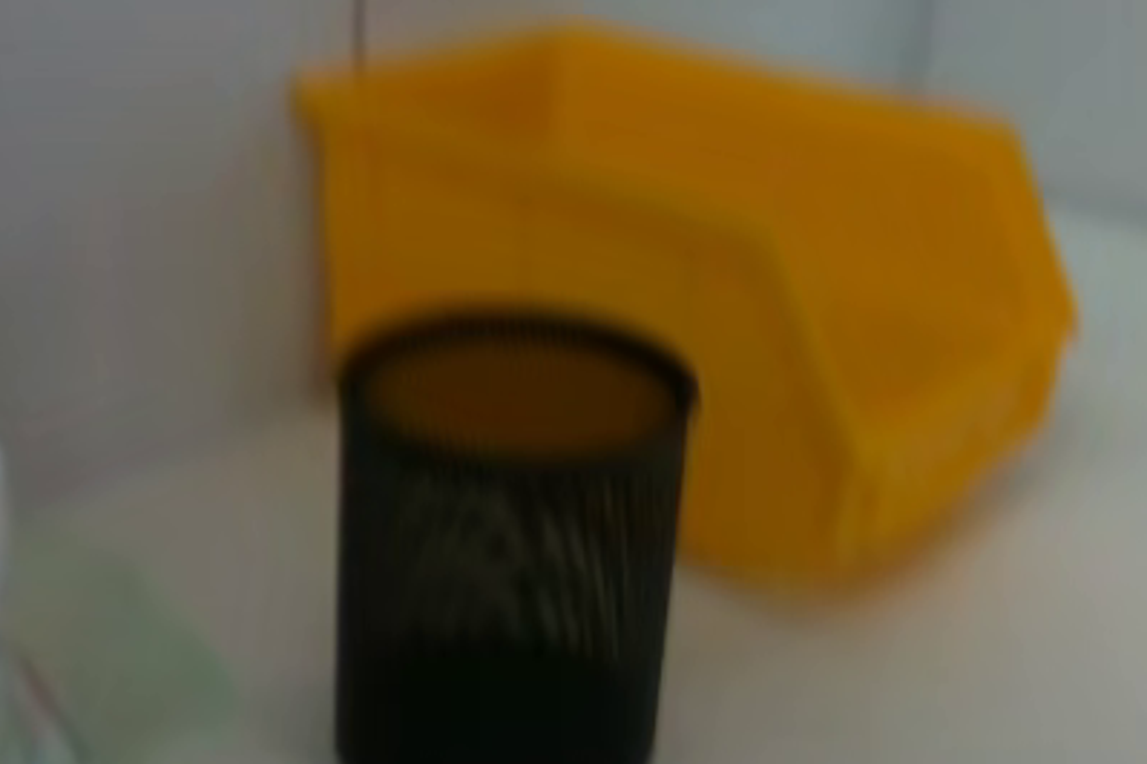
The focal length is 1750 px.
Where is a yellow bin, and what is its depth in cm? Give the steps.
Location: (843, 251)
Edge pixels: (327, 225), (1049, 392)
Span in the image = √((1049 − 327)² + (392 − 225)²) = 741 px
Actual span ≈ 23.1 cm
Depth = focal length × actual span / span in the image = 1750 × 23.1 / 741 = 54.6 cm
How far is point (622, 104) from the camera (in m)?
0.612
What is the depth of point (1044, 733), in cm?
43.1
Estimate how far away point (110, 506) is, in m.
0.497
